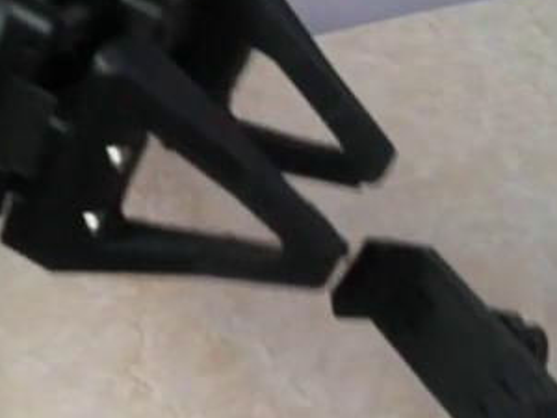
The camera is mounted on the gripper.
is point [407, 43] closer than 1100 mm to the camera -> Yes.
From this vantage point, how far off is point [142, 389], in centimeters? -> 52.5 cm.
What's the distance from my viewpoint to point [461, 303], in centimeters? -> 25.6 cm.
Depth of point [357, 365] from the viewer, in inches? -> 20.7 in.
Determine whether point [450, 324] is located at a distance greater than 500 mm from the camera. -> No.
